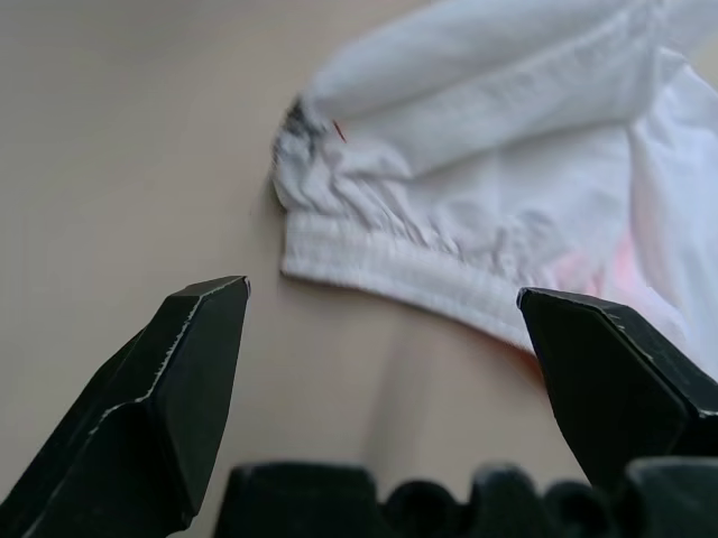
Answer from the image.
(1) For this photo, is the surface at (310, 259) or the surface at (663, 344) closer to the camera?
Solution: Should be the surface at (663, 344).
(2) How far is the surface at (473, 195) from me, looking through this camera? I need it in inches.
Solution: Its depth is about 7.7 inches.
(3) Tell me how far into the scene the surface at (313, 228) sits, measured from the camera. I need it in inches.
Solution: About 6.7 inches from the camera.
